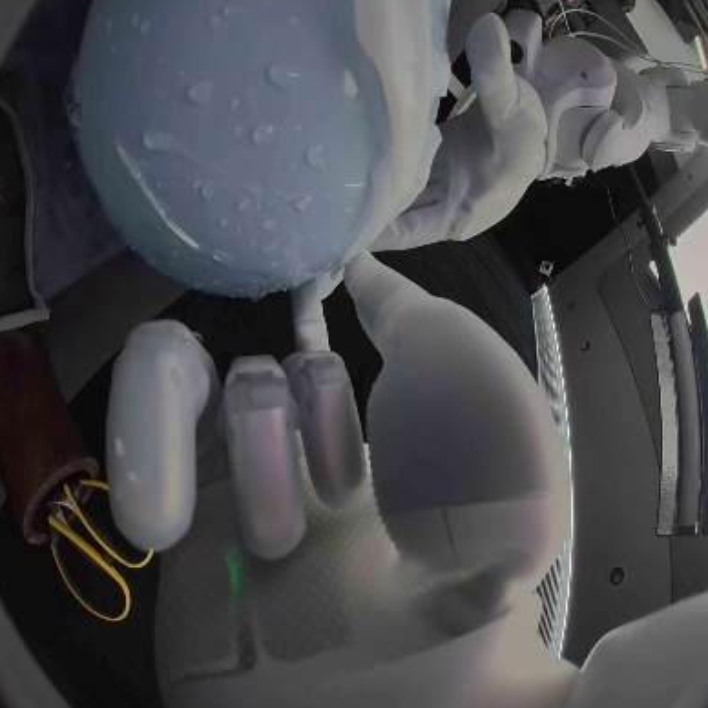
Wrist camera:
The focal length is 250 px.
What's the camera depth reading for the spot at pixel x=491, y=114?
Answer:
0.10 metres
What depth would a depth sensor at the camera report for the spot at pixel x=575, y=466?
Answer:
1.12 metres
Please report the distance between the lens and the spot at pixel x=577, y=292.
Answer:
1.82 metres
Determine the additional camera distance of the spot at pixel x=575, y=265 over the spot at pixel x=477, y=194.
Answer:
1.85 metres
